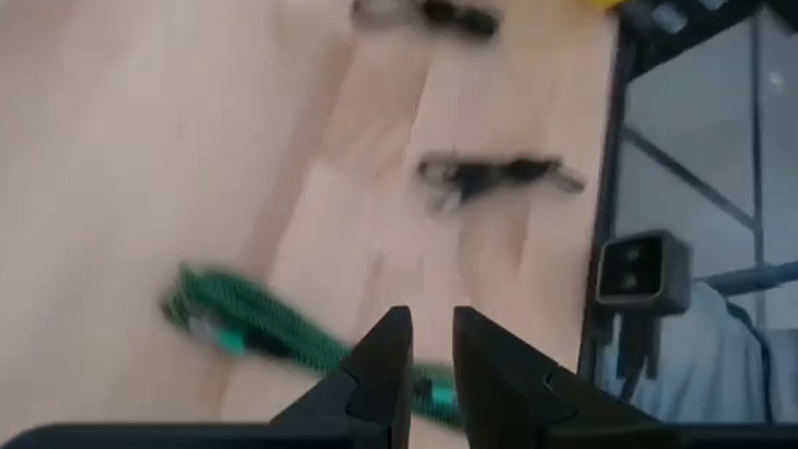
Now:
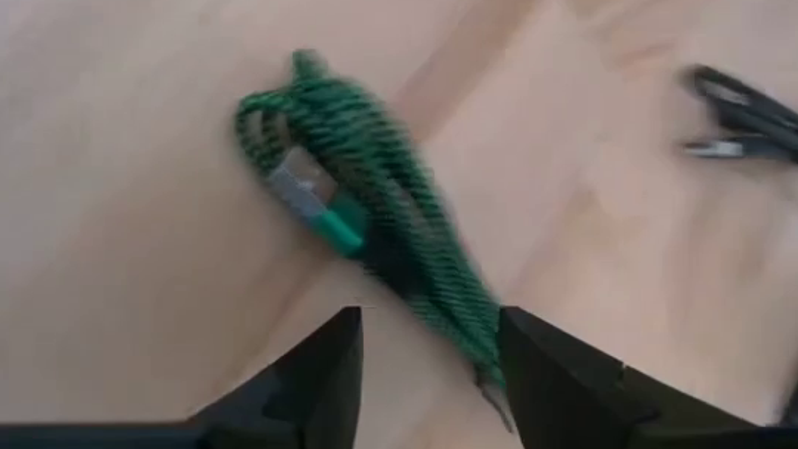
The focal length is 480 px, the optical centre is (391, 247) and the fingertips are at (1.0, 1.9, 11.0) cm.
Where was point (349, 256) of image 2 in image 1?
[245, 354]
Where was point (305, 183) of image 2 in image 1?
[208, 324]
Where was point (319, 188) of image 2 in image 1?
[215, 322]
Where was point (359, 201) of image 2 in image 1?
[237, 321]
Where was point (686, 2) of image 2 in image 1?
[403, 125]
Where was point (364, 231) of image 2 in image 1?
[247, 340]
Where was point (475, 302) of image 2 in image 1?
[326, 351]
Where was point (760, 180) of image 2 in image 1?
[501, 201]
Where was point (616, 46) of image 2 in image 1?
[366, 171]
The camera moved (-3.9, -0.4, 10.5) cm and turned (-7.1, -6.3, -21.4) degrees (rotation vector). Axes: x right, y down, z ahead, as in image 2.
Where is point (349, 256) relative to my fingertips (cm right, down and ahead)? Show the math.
Match in image 1: (245, 354)
Lens distortion: small
With the camera's turn undone = (245, 354) rotated by (7.1, 6.3, 21.4) degrees = (285, 244)
Parallax in x = 285 − 349 = -64 px
Pixels from centre = 285 − 391 = -106 px
Depth = (focal length × move right − pixels from centre × move ahead) ÷ parallax = (480 × (-3.9) − (-106) × 10.5) ÷ (-64) = (-1872 − (-1113)) ÷ (-64) = -759 ÷ (-64) = 11.9 cm
Right of the camera = (x − centre x) × depth ÷ focal length = (349 − 391) × 11.9 ÷ 480 = -1.0 cm
Down from the camera = (y − centre y) × depth ÷ focal length = (256 − 247) × 11.9 ÷ 480 = 0.2 cm
From the fingertips = (right, down, depth) − fingertips = (-1.0, 0.2, 11.9) − (1.0, 1.9, 11.0) = (-2.0, -1.7, 0.9) cm
Between the fingers? maybe
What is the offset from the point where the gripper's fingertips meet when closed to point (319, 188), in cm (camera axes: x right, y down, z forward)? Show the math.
Match in image 1: (215, 322)
Lens distortion: small
With the camera's turn undone = (215, 322) rotated by (7.1, 6.3, 21.4) degrees = (269, 205)
Parallax in x = 269 − 319 = -50 px
Pixels from centre = 269 − 391 = -122 px
Depth = (focal length × move right − pixels from centre × move ahead) ÷ parallax = (480 × (-3.9) − (-122) × 10.5) ÷ (-50) = (-1872 − (-1281)) ÷ (-50) = -591 ÷ (-50) = 11.8 cm
Right of the camera = (x − centre x) × depth ÷ focal length = (319 − 391) × 11.8 ÷ 480 = -1.8 cm
Down from the camera = (y − centre y) × depth ÷ focal length = (188 − 247) × 11.8 ÷ 480 = -1.5 cm
From the fingertips = (right, down, depth) − fingertips = (-1.8, -1.5, 11.8) − (1.0, 1.9, 11.0) = (-2.8, -3.4, 0.8) cm
Between the fingers? no
